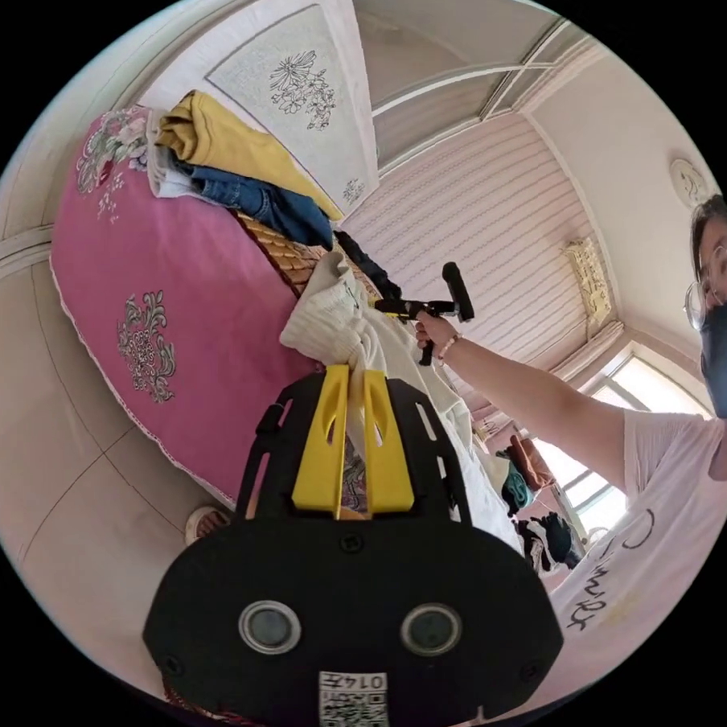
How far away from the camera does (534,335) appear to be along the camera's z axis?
7.337ft

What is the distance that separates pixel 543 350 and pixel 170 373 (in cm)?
321.3

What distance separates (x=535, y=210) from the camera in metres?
1.681

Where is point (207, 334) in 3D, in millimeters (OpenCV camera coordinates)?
(-154, -29, 191)

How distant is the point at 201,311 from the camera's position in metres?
0.184

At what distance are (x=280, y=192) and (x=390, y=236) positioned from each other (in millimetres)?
2061

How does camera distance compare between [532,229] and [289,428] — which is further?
[532,229]

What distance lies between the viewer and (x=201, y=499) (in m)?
0.425

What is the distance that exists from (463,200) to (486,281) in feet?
2.846

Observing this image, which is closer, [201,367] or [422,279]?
[201,367]

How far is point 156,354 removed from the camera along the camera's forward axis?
8.00 inches

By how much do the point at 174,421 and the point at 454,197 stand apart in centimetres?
257.2

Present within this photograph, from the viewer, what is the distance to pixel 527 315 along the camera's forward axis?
7.089 feet

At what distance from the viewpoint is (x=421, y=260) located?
2084 mm

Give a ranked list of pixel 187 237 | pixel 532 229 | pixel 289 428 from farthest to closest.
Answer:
pixel 532 229 > pixel 187 237 > pixel 289 428

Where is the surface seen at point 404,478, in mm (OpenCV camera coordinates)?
(13, 37, 68)

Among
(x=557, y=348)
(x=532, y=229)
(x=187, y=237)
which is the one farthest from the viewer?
(x=557, y=348)

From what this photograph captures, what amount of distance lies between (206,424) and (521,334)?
2902 mm

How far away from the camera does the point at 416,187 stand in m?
1.774

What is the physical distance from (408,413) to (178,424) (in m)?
0.322

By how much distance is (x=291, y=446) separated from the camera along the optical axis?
2.94 inches

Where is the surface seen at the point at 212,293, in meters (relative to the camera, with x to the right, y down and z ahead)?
(-0.145, -0.067, 0.183)

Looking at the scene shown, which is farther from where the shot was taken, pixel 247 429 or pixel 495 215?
pixel 495 215
